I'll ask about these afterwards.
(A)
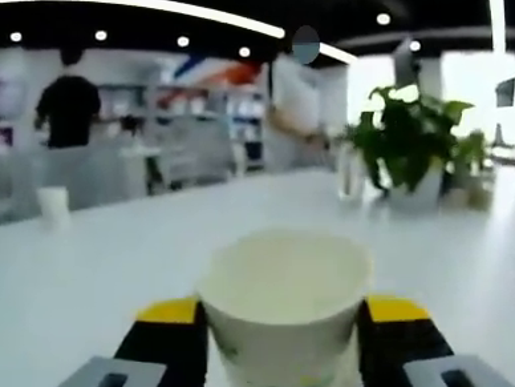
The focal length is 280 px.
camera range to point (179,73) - 4.96m
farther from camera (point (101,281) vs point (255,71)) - point (255,71)
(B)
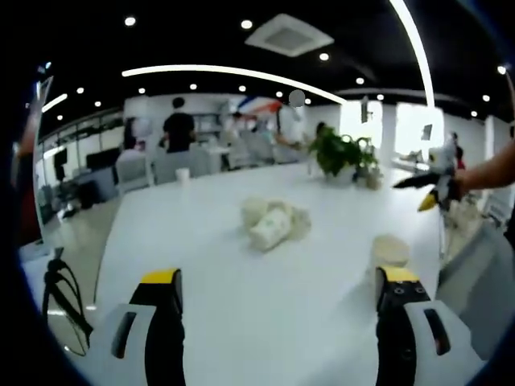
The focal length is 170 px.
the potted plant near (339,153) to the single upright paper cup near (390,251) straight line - 0.65m
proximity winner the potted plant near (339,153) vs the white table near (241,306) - the white table
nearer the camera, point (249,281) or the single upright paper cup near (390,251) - the single upright paper cup near (390,251)
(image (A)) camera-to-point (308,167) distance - 1.36m
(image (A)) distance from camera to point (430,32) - 3.56m
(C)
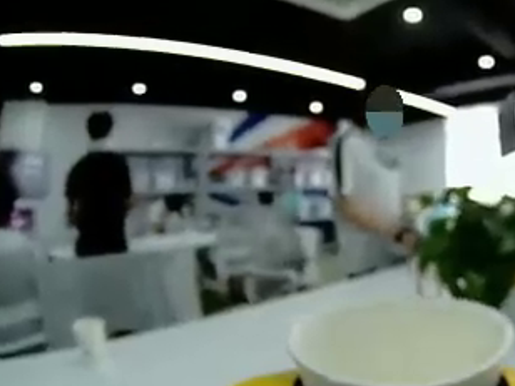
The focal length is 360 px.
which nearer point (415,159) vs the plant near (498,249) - the plant near (498,249)
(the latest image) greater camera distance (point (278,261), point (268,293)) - point (278,261)
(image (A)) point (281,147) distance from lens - 1.39m
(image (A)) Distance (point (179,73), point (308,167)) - 4.55m
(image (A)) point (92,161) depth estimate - 0.88m
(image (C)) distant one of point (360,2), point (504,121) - point (360,2)
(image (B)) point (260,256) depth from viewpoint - 0.36m
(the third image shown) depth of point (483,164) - 4.89m
